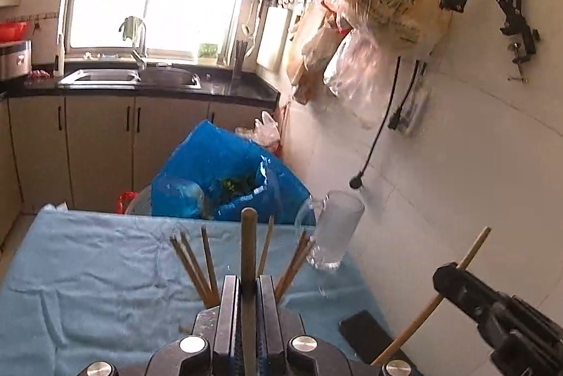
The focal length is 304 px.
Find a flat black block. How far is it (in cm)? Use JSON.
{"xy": [365, 335], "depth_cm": 47.1}
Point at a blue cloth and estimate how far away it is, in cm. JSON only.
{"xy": [79, 300], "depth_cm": 41.8}
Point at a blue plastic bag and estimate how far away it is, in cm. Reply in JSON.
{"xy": [222, 172], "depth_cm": 91.8}
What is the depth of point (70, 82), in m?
1.270
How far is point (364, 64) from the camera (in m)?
0.669
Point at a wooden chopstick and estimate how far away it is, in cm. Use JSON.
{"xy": [248, 251], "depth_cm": 12.2}
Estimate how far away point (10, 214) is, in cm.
131.9
